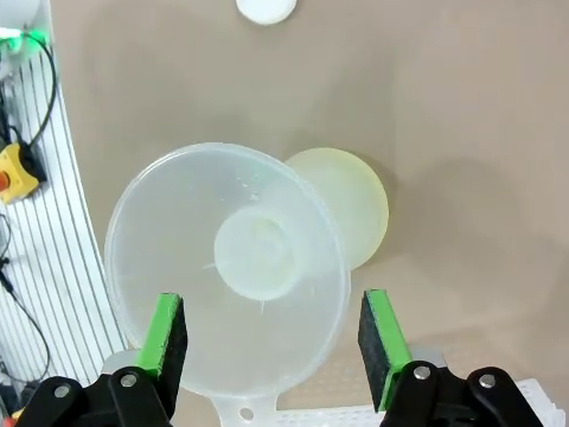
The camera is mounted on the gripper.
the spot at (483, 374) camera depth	0.10 m
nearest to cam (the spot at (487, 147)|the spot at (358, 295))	The spot at (487, 147)
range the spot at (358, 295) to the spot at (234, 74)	0.23 m
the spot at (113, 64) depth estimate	0.41 m
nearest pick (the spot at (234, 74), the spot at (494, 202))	The spot at (494, 202)
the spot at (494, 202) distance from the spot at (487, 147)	0.04 m
